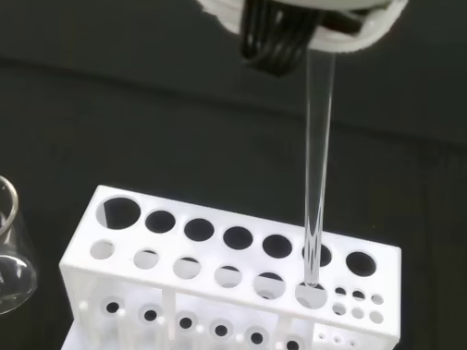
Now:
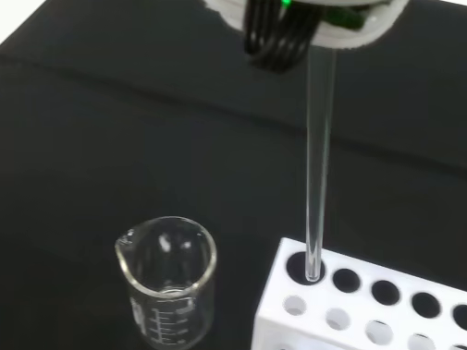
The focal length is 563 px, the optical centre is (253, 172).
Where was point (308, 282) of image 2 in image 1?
[120, 226]
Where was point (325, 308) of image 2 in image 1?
[135, 250]
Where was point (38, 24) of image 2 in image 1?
out of view
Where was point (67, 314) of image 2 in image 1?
out of view
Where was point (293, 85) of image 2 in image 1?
[142, 44]
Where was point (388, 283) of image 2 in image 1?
[204, 221]
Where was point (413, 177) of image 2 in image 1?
[259, 128]
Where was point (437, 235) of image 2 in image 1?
[278, 180]
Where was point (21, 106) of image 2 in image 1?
out of view
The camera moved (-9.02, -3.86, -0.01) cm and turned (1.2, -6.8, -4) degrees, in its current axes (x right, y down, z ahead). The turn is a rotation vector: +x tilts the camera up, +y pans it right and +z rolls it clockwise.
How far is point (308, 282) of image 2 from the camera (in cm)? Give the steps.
Match in image 1: (120, 226)
Lens distortion: small
With the camera's turn undone = (120, 226) rotated by (-1.2, 6.8, 4) degrees = (185, 230)
Shift in x = 185 - 308 = -123 px
Pixels from centre = 185 - 253 = -68 px
Depth = (focal length * move right - pixels from centre * move ahead) / shift = (563 * (-9.02) - (-68) * (-0.01)) / (-123) = (-5078.26 - 0.68) / (-123) = -5078.94 / (-123) = 41.3 cm
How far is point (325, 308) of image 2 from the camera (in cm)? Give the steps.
Match in image 1: (135, 250)
Lens distortion: small
With the camera's turn undone = (135, 250) rotated by (-1.2, 6.8, 4) degrees = (198, 255)
Shift in x = 198 - 325 = -127 px
Pixels from centre = 198 - 253 = -55 px
Depth = (focal length * move right - pixels from centre * move ahead) / shift = (563 * (-9.02) - (-55) * (-0.01)) / (-127) = (-5078.26 - 0.55) / (-127) = -5078.81 / (-127) = 40.0 cm
